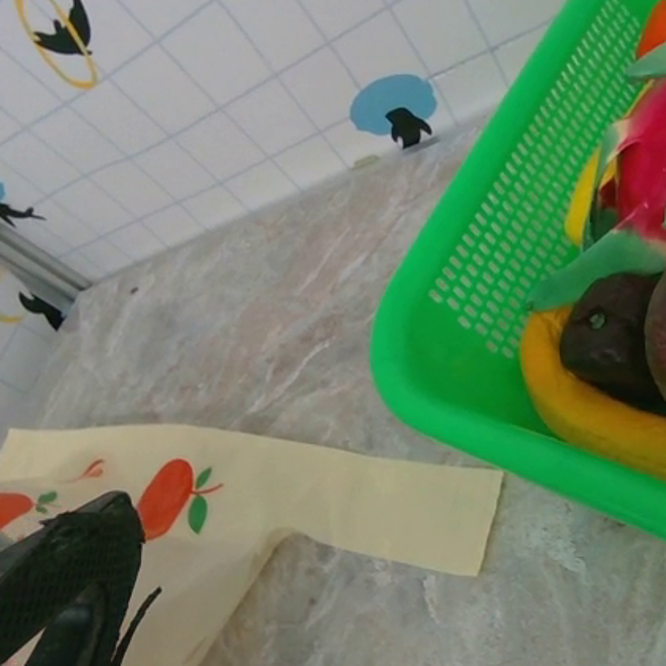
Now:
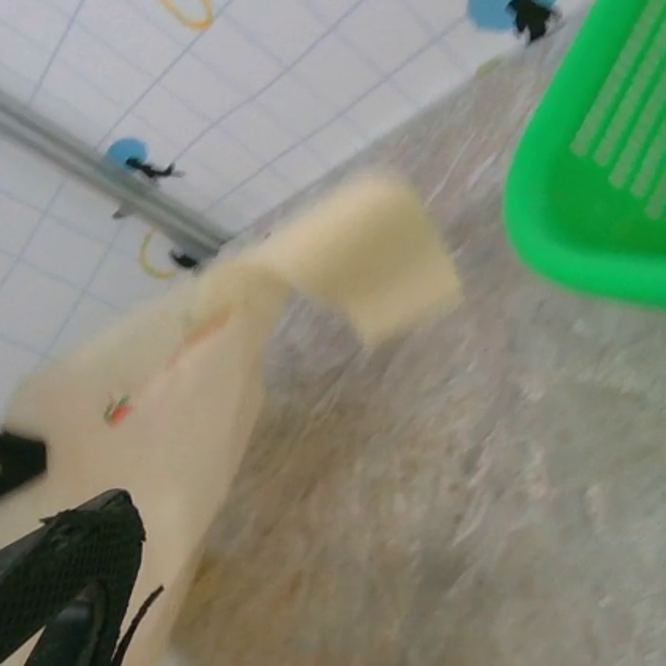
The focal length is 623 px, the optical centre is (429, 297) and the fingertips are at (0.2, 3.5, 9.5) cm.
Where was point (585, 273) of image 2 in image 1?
[429, 419]
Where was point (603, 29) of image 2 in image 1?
[462, 198]
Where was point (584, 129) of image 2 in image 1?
[442, 276]
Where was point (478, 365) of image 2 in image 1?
[339, 455]
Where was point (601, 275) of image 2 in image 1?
[443, 425]
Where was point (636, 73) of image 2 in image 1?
[487, 231]
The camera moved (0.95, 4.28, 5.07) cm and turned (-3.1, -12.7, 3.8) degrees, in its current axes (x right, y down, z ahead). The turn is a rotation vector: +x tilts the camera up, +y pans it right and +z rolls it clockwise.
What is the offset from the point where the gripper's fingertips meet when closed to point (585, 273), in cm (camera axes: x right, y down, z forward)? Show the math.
In image 1: (429, 419)
Lens distortion: small
With the camera's turn undone = (429, 419) rotated by (3.1, 12.7, -3.8) degrees = (576, 382)
Disparity in y = 382 - 273 = 109 px
Pixels from centre = 382 - 297 = 85 px
Depth = (focal length · move down - pixels from centre · move ahead) / disparity = (623 · 4.28 - 85 · 5.07) / 109 = (2666.44 - 430.95) / 109 = 2235.49 / 109 = 20.5 cm
Right of the camera = (x - centre x) · depth / focal length = (585 - 429) · 20.5 / 623 = 5.1 cm
Down from the camera = (y - centre y) · depth / focal length = (273 - 297) · 20.5 / 623 = -0.8 cm
From the fingertips = (right, down, depth) - fingertips = (5.1, -0.8, 20.5) - (0.2, 3.5, 9.5) = (4.9, -4.3, 11.0) cm
Between the fingers? no
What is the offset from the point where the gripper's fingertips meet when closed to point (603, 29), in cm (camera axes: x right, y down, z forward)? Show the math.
In image 1: (462, 198)
Lens distortion: small
With the camera's turn undone = (462, 198) rotated by (3.1, 12.7, -3.8) degrees = (597, 152)
Disparity in y = 152 - 29 = 123 px
Pixels from centre = 152 - 297 = -145 px
Depth = (focal length · move down - pixels from centre · move ahead) / disparity = (623 · 4.28 - (-145) · 5.07) / 123 = (2666.44 - (-735.15)) / 123 = 3401.59 / 123 = 27.7 cm
Right of the camera ≈ 7.8 cm
Down from the camera ≈ -12.0 cm
From the fingertips = (right, down, depth) - fingertips = (7.8, -12.0, 27.7) - (0.2, 3.5, 9.5) = (7.6, -15.5, 18.2) cm
Between the fingers? no
